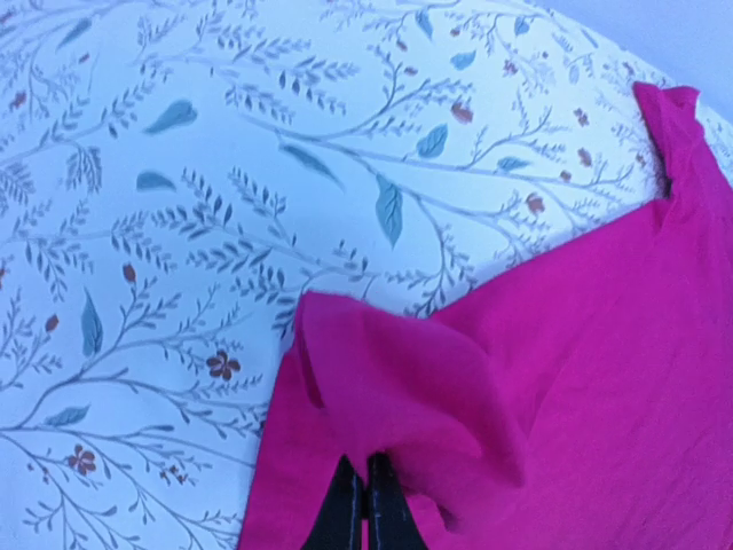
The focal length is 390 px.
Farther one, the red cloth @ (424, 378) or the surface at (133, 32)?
the surface at (133, 32)
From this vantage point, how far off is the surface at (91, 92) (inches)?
6.9in
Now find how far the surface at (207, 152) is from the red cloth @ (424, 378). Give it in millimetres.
152mm
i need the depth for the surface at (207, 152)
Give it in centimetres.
18.6cm
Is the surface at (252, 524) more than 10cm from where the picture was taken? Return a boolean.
true
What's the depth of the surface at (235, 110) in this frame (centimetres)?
19.4cm
